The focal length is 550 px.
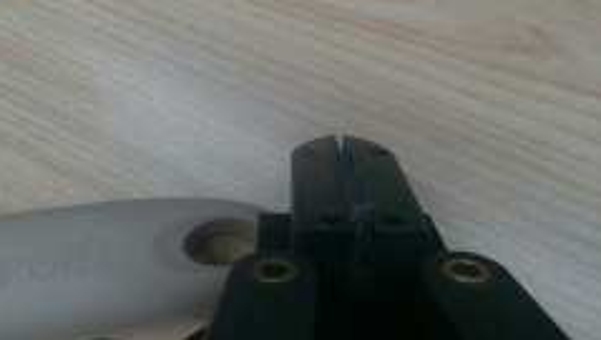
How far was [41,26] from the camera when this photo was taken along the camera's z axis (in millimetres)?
132

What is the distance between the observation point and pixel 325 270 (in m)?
0.08

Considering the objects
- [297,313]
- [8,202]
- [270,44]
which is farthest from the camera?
[270,44]

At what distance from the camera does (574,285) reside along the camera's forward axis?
113 mm

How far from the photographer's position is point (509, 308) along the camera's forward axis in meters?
0.07

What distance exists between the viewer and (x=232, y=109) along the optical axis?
0.411ft

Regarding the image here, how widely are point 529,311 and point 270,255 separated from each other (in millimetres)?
33

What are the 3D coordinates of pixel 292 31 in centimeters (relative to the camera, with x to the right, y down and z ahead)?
(-0.2, -3.4, 13.6)

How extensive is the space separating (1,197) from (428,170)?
92mm

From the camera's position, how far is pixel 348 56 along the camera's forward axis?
0.13m

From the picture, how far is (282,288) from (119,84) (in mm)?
78

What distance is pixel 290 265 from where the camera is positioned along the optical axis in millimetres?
74

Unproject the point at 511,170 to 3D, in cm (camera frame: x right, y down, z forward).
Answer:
(4.7, 0.0, 12.3)

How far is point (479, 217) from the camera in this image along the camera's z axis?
0.12 meters

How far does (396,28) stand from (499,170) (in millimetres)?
43

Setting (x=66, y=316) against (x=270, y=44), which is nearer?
(x=66, y=316)

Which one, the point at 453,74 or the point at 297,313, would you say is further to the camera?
the point at 453,74

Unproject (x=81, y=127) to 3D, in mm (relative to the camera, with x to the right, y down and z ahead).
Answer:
(-49, -10, 121)

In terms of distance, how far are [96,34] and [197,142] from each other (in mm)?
40

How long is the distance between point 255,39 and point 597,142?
0.08 meters

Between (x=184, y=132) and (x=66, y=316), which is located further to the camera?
(x=184, y=132)

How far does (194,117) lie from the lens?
0.12m

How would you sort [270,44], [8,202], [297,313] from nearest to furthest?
1. [297,313]
2. [8,202]
3. [270,44]
